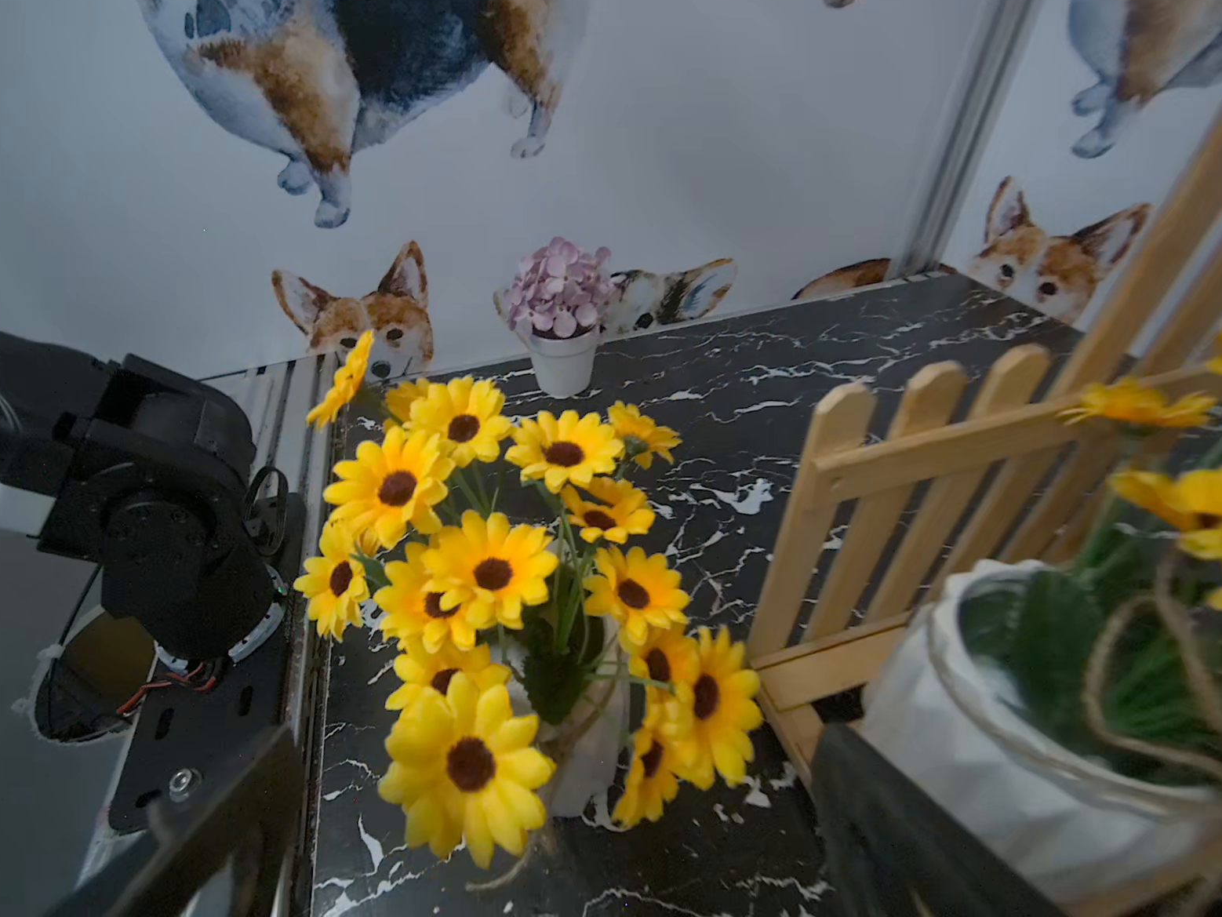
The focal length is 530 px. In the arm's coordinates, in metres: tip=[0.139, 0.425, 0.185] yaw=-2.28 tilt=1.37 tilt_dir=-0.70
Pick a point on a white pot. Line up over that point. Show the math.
White pot: at (1082, 827)
Going straight down, the gripper lands: below the image
Gap right in the image ≈ 0.154 m
Gap up in the image ≈ 0.019 m
Image right, in the arm's axes = (cos(yaw), sin(yaw)) = (cos(-2.28), sin(-2.28)) = (-0.651, -0.759)
Image up, in the arm's axes = (-sin(yaw), cos(yaw)) = (0.759, -0.651)
Move = gap right × image right + gap up × image up = 0.154 × (-0.651, -0.759) + 0.019 × (0.759, -0.651) = (-0.086, -0.129) m
Target = tip + move = (0.139, 0.425) + (-0.086, -0.129) = (0.053, 0.296) m
Distance to move = √((-0.086)² + (-0.129)²) = 0.155 m
Already lined up (within 0.02 m)? 0.155 ≥ 0.02, so no
